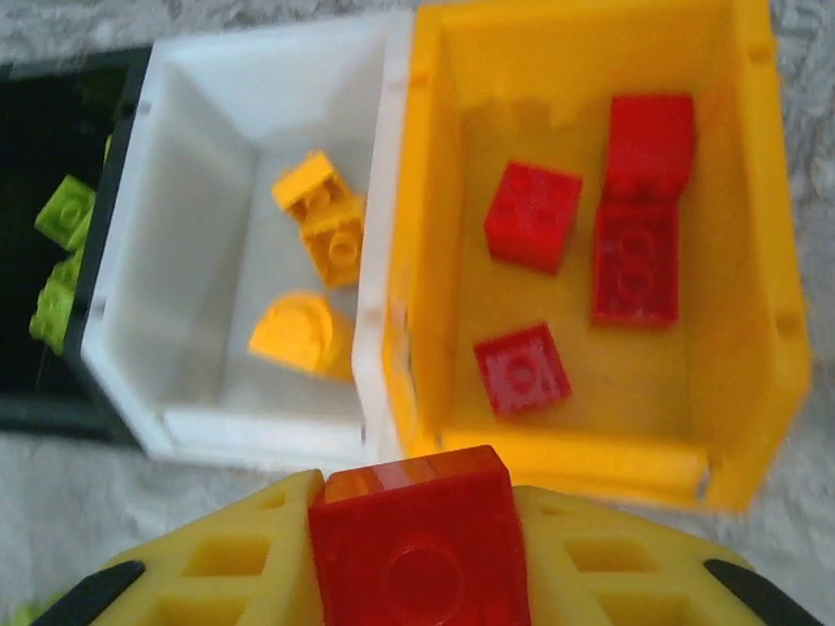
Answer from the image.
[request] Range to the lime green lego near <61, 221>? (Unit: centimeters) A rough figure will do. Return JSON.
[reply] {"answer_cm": 28}
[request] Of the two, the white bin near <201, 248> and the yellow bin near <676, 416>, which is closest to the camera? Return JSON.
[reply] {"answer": "yellow bin"}
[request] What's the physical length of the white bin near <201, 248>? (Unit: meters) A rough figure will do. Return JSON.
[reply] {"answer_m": 0.18}
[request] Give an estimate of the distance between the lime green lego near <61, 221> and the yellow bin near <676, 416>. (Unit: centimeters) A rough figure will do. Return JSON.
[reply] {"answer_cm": 33}
